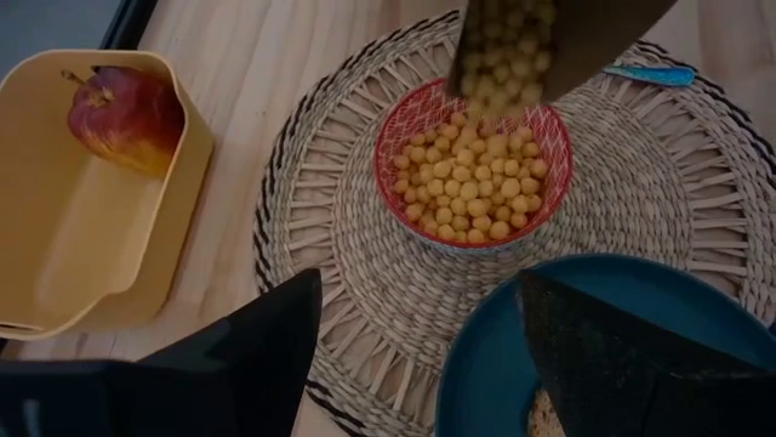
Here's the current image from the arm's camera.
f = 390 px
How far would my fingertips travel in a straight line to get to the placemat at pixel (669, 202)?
Approx. 0.251 metres.
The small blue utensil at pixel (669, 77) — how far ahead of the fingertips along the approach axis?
Approx. 0.226 metres.
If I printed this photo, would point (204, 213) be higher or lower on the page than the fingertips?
Higher.
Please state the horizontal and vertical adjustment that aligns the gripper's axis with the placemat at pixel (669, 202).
0.186 metres right, 0.025 metres down.
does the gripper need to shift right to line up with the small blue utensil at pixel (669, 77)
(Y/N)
Y.
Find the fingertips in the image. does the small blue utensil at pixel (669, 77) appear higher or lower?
Higher.
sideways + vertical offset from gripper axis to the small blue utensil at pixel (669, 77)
0.206 metres right, 0.058 metres up.
